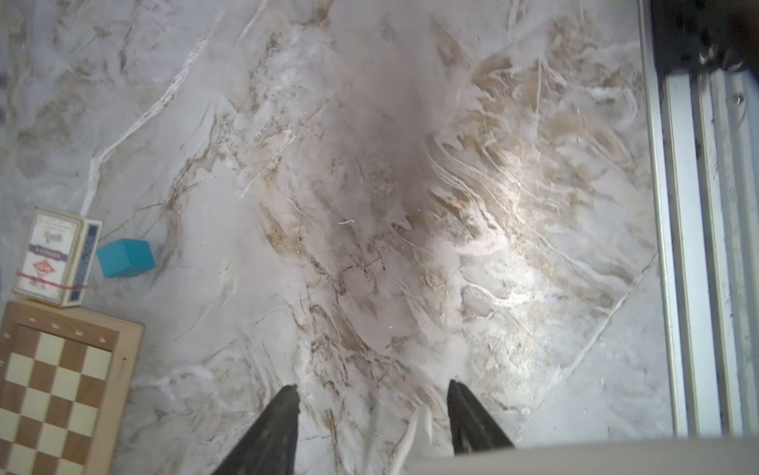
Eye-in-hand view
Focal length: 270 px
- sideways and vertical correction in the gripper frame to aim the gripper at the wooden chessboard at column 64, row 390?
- The sideways and vertical offset from the gripper's axis to the wooden chessboard at column 64, row 390 is 29.7 centimetres left and 14.0 centimetres down.
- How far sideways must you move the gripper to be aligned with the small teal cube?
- Lining my fingers up with the small teal cube takes a sideways move of 24.5 centimetres left.
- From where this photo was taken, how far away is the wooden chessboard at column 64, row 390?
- The estimated depth of the wooden chessboard from the camera is 25.3 centimetres.
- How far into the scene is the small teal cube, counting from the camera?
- The image puts the small teal cube at a depth of 26.1 centimetres.
